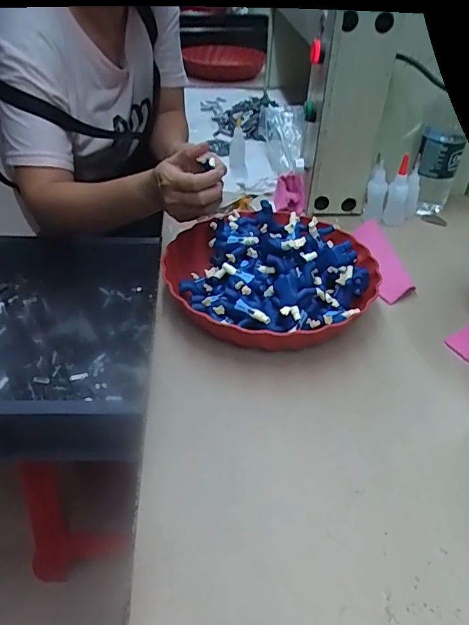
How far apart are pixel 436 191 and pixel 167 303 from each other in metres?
0.453

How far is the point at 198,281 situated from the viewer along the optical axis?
0.543 metres

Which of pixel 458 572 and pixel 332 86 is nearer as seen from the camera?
pixel 458 572

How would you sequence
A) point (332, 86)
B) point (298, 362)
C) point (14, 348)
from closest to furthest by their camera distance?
point (298, 362)
point (332, 86)
point (14, 348)

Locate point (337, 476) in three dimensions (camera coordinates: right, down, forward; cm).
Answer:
(8.6, 13.6, 39.3)

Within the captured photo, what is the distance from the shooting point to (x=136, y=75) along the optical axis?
0.824 metres

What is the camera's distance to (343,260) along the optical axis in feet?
1.760

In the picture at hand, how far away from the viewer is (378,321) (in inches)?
21.53

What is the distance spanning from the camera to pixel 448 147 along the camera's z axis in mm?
679

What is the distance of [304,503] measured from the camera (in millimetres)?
370

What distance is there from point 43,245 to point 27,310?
126mm

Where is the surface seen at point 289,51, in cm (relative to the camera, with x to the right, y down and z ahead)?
(13.6, -64.1, 116.4)

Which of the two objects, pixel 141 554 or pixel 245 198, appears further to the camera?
pixel 245 198

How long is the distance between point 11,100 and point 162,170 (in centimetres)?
32.2

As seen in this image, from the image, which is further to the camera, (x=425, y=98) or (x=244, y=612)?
(x=425, y=98)

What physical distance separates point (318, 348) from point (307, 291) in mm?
62

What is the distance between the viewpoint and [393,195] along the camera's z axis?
2.312 feet

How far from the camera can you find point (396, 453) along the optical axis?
1.370 ft

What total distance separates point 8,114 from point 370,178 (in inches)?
20.97

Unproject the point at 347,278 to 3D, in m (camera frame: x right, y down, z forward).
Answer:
(0.130, -0.039, 0.545)

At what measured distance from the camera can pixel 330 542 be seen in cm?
34.9

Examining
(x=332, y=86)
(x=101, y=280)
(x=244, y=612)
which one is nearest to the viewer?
(x=244, y=612)

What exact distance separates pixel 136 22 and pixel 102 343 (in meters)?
0.542
